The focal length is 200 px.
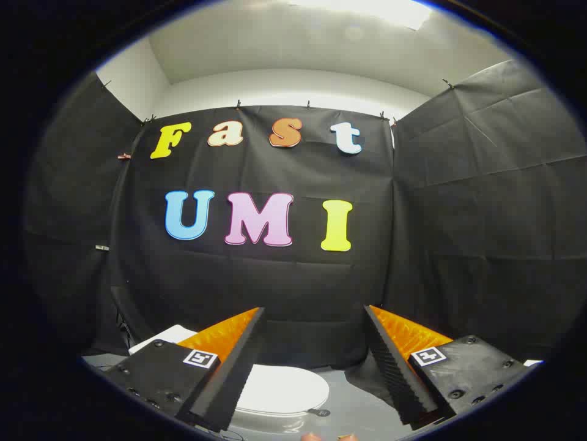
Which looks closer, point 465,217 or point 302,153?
point 465,217

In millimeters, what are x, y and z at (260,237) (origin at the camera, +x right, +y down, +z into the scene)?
(-177, 101, 1029)

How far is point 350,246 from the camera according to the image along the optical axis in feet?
3.287

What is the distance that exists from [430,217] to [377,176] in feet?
1.443

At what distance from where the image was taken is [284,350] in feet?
3.086

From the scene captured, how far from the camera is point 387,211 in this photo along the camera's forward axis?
1.009 metres

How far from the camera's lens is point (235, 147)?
1.102 meters

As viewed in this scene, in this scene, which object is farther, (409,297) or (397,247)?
(397,247)

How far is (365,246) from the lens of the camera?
996mm

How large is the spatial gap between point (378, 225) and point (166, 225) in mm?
1263

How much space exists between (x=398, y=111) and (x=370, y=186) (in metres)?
1.119

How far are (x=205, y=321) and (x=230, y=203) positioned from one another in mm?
851

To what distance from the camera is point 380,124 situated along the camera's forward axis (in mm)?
1096

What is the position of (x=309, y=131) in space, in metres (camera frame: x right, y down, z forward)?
(0.086, -0.629, 1.105)

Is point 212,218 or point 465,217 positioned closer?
point 465,217

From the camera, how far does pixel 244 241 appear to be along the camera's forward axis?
102.8cm

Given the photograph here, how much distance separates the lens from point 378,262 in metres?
0.982
